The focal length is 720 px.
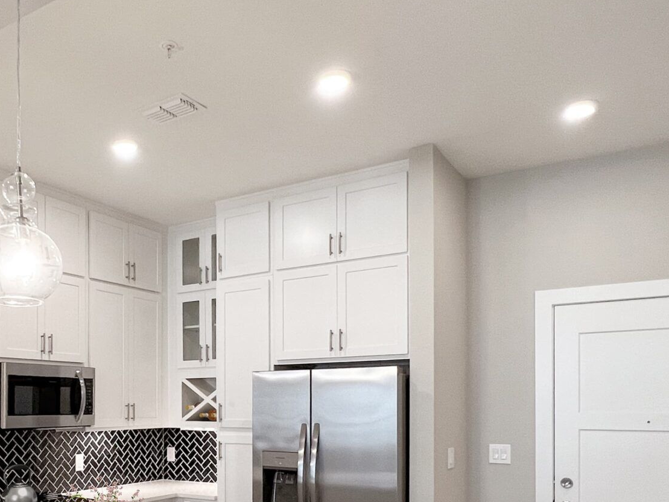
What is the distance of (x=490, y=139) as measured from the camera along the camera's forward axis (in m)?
3.96

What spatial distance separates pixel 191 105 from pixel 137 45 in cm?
56

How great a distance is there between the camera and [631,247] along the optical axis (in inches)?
166

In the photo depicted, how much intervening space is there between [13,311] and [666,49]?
3.27m

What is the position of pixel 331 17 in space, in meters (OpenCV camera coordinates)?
(-0.04, -0.78, 2.63)

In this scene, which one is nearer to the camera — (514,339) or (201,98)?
(201,98)

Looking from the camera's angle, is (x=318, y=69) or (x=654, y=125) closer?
(x=318, y=69)

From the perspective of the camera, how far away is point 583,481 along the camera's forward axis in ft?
13.4

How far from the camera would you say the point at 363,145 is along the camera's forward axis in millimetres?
3920

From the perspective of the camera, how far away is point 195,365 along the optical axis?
4.96 metres

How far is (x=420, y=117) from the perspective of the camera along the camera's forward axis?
3.60 m

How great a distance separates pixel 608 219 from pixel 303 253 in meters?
1.62

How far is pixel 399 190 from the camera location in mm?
4109

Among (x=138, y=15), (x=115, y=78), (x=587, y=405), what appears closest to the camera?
(x=138, y=15)

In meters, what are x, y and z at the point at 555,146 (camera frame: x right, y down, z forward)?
(1.08, -0.51, 4.13)

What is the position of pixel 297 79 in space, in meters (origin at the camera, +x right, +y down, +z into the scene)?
(-0.18, -0.68, 3.09)

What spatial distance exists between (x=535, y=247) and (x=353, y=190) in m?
1.08

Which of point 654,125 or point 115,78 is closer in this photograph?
point 115,78

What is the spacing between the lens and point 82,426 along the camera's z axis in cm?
413

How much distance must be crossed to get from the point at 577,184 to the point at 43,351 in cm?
316

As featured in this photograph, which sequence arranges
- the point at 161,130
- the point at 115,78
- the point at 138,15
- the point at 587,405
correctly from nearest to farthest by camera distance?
the point at 138,15 → the point at 115,78 → the point at 161,130 → the point at 587,405

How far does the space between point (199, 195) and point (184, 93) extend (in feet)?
4.87

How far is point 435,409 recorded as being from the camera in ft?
12.6
